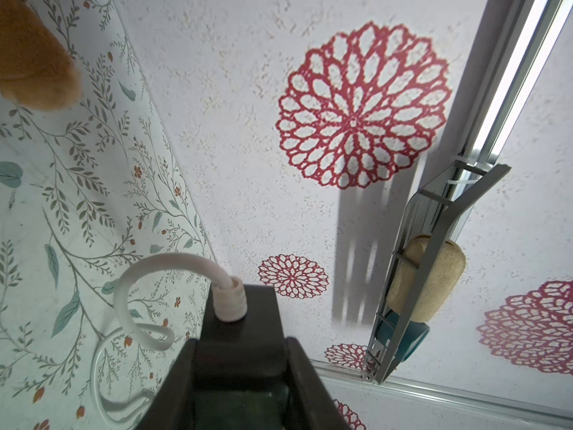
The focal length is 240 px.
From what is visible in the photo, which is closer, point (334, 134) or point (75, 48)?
point (75, 48)

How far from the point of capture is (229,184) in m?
0.421

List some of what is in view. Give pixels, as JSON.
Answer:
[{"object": "power strip", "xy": [239, 326]}]

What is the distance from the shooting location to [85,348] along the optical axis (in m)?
0.210

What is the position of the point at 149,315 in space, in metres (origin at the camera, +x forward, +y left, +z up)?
(0.298, 0.185, -0.127)

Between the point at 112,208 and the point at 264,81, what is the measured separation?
0.776 feet

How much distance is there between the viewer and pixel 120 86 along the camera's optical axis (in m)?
0.247

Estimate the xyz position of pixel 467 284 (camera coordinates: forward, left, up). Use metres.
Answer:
(0.509, -0.327, -0.120)

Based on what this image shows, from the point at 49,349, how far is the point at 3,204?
0.403 ft

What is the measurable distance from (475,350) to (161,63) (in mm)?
854

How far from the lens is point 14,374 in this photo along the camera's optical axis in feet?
0.505

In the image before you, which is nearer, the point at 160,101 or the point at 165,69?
the point at 165,69

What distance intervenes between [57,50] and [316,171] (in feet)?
1.065

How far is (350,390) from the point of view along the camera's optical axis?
846 mm

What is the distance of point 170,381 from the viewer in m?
0.064

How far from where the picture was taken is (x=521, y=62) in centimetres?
26.5

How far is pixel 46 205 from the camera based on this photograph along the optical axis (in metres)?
0.174
